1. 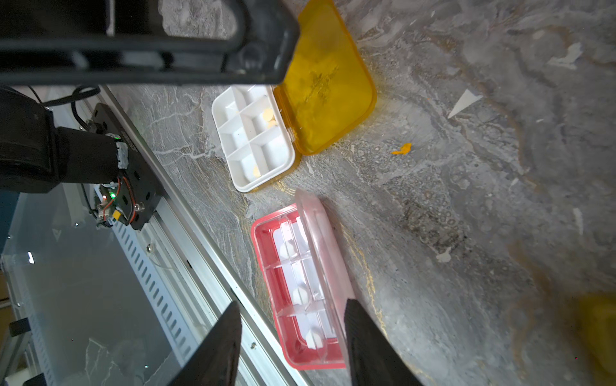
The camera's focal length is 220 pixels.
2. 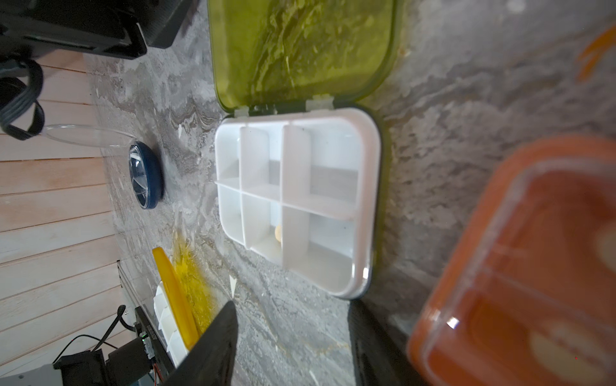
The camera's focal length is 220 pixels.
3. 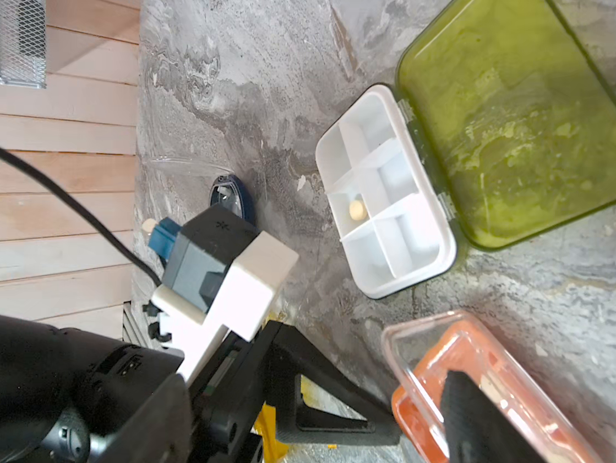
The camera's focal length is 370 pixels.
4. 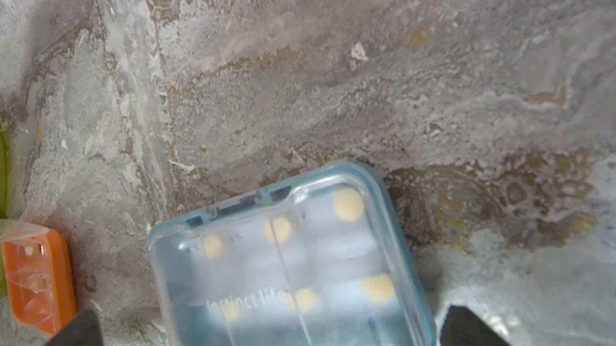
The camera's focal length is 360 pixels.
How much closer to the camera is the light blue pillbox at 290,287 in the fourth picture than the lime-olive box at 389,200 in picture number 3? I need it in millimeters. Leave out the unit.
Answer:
39
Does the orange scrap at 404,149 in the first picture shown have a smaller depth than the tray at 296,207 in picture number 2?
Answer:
No
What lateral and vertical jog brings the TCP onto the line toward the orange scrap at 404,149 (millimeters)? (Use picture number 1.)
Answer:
right 76 / up 44
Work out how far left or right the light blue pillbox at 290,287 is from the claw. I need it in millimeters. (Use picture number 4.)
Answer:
right 4
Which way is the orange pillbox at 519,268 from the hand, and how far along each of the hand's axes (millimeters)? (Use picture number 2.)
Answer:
right 55 / up 48 / back 22
